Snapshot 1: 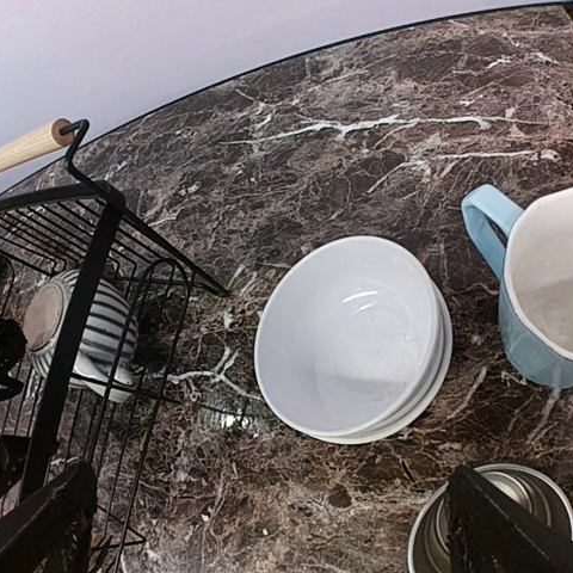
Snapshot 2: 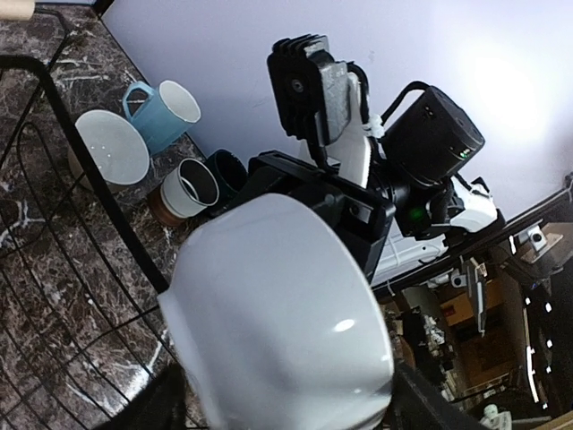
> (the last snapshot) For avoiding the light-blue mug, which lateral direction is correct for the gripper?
right
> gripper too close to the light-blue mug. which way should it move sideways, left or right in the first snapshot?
left
